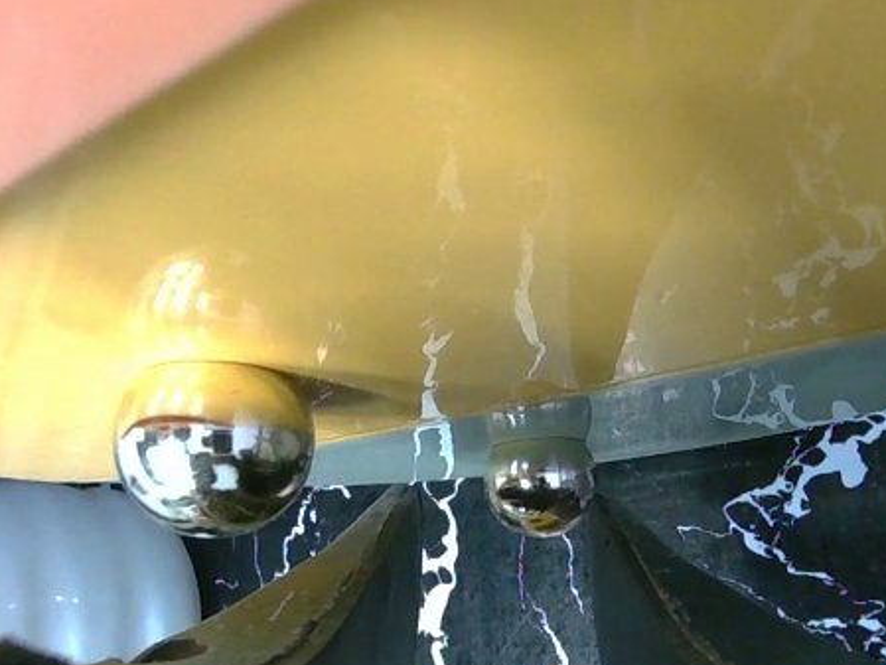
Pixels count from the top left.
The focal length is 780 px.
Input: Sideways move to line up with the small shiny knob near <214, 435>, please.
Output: It comes to 31 mm left.
